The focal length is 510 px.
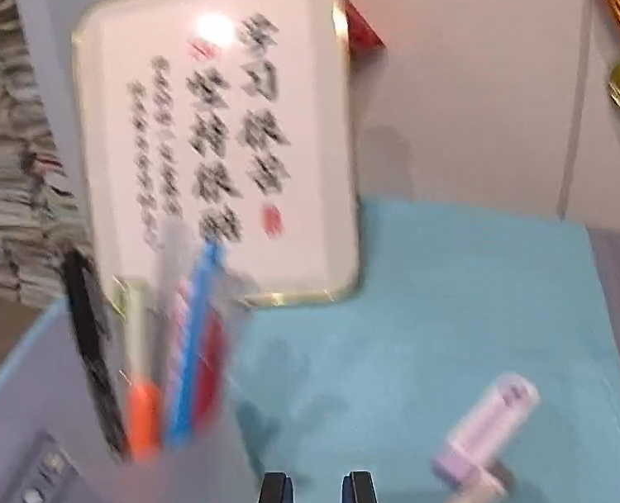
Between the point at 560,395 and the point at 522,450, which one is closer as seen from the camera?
the point at 522,450

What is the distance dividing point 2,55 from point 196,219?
0.808 meters

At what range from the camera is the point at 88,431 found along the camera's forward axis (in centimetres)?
27.5

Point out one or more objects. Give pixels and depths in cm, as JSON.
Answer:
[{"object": "pen cup", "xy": [180, 453], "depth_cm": 16.1}, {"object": "bench", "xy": [407, 304], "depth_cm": 34.6}]

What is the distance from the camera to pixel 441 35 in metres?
0.543

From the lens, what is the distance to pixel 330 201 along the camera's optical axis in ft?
1.132

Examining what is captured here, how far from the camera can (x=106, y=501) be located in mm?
234

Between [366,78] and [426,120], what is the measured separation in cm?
8.9

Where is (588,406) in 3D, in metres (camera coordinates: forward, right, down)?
(0.257, 0.164, 0.085)

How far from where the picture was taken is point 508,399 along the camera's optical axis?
253 mm

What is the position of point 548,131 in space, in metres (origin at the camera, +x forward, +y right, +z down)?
(0.553, 0.280, -0.154)

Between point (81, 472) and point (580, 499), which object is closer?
point (580, 499)

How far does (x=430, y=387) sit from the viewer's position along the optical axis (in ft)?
0.927

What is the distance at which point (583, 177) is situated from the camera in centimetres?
56.2

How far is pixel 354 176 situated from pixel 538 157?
34.6 cm

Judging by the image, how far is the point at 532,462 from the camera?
0.761 feet

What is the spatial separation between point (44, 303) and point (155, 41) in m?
1.153

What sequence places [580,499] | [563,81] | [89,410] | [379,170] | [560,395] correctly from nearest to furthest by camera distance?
[580,499], [560,395], [89,410], [563,81], [379,170]
